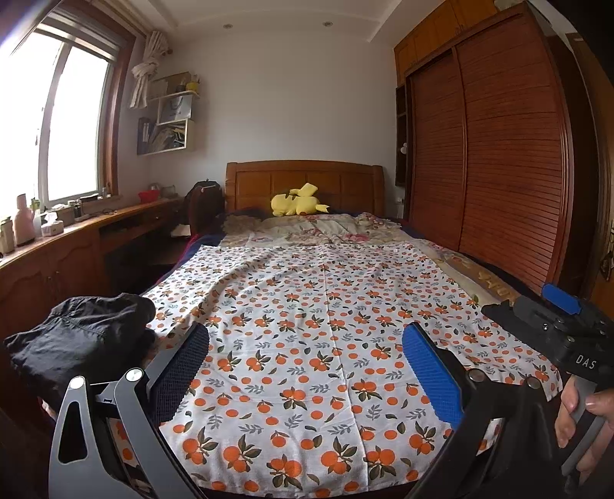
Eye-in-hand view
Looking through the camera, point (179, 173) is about 2.00 m away.
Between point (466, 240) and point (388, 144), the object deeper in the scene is point (388, 144).
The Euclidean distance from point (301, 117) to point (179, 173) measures 1.31 m.
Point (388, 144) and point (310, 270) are 1.80 m apart.
